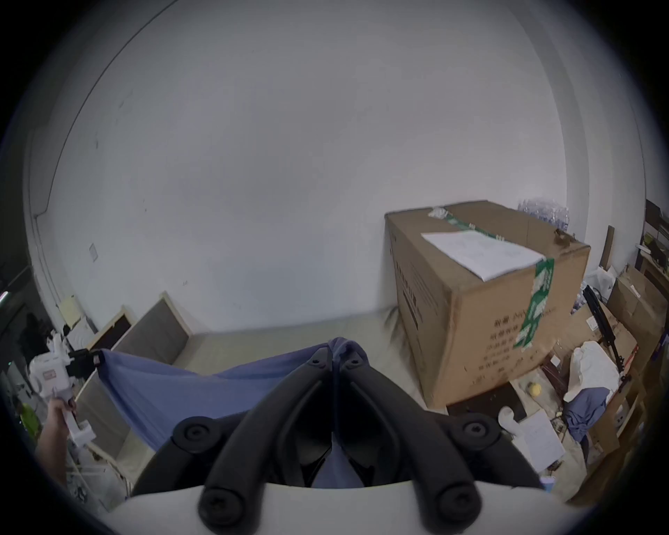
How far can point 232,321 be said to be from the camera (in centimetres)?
115.0

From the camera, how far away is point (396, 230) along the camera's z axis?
692mm

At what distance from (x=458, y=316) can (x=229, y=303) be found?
1169 mm

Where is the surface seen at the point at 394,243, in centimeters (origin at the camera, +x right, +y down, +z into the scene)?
(25.3, -10.2, 80.8)

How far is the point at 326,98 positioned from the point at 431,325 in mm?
908

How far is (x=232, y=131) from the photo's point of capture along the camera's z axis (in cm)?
68.4

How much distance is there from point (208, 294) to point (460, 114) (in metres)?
1.673

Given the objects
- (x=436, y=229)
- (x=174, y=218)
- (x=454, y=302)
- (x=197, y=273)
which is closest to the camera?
(x=454, y=302)

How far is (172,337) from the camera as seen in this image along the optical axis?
1.035 m

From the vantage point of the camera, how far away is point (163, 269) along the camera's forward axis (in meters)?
1.010

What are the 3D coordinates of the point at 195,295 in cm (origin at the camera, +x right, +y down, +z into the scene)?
(-90.7, 18.3, 108.5)

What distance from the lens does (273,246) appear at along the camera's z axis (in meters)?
0.926

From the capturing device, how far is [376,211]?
840 mm

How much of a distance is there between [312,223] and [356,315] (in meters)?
0.537

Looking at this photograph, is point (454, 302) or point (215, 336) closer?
point (454, 302)

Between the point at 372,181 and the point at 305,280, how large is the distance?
1.883 ft

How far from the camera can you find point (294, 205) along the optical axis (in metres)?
0.839

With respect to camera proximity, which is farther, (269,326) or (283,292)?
(269,326)

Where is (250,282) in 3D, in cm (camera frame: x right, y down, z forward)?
(-45.8, 8.3, 102.2)

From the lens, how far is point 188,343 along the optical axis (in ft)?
3.661

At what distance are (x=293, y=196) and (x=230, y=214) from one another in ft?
1.084

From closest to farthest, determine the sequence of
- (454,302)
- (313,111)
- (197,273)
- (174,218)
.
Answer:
1. (454,302)
2. (313,111)
3. (174,218)
4. (197,273)

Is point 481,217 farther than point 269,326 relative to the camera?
No
